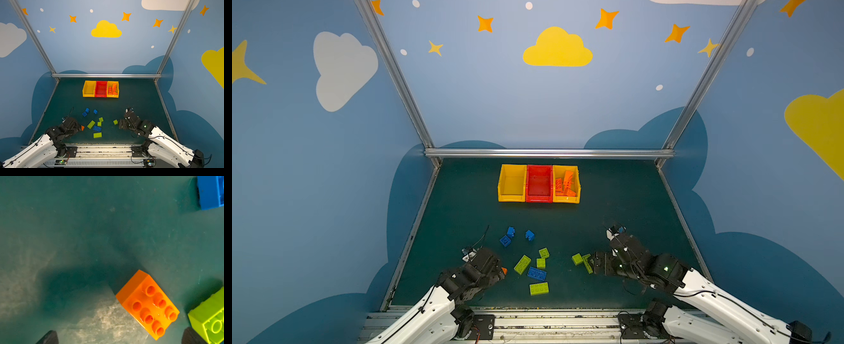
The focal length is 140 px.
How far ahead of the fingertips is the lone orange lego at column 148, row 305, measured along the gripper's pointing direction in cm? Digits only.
2.6

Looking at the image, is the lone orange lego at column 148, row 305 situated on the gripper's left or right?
right

